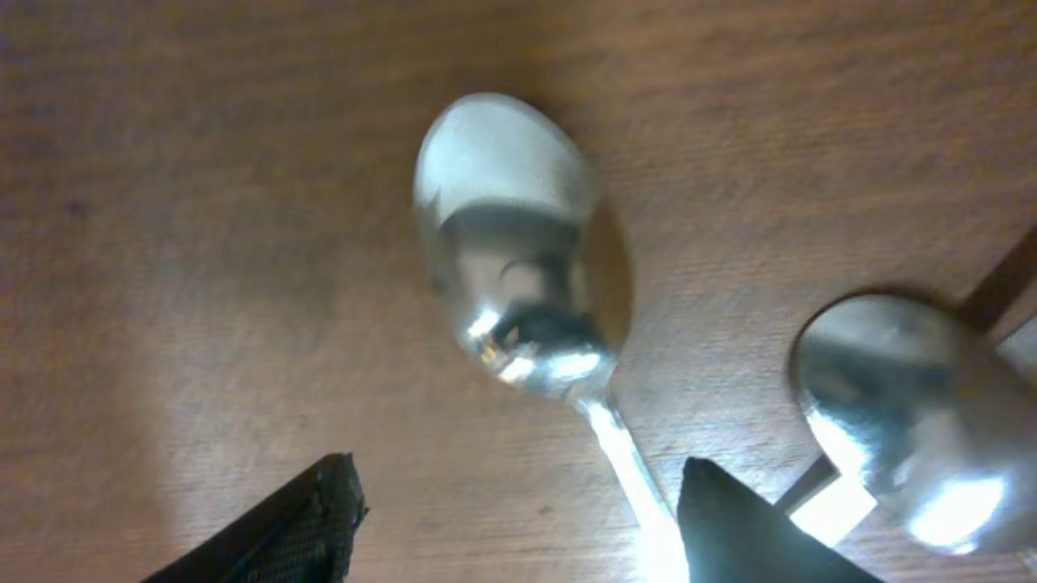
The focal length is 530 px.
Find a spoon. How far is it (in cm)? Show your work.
Position in the image: (516, 224)
Endpoints: (471, 355), (630, 314)
Apparent span = √((630 - 471)² + (355 - 314)²) = 164 px
Actual span ≈ 3.7 cm
Depth = focal length × actual span / apparent span = 530 × 3.7 / 164 = 12.0 cm
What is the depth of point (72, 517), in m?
0.141
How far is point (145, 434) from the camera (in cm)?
13.5
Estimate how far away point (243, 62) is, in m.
0.112
